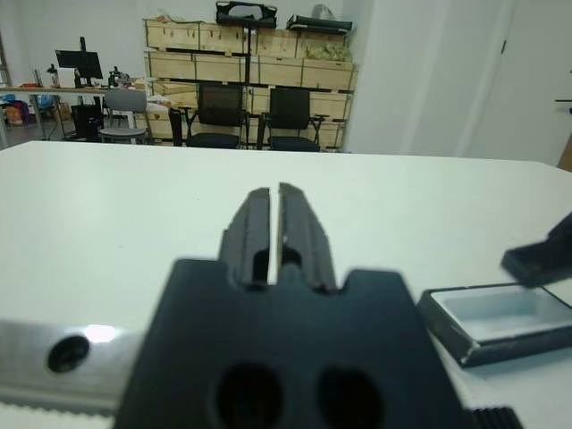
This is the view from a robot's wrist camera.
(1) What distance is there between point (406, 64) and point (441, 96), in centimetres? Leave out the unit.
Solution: 51.9
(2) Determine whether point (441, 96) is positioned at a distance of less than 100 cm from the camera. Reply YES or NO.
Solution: NO.
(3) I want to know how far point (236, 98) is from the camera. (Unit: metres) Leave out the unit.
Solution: 2.679
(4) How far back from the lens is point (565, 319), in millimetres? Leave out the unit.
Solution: 179
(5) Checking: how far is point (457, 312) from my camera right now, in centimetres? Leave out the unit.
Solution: 18.5
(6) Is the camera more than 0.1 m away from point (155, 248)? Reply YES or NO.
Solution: YES.
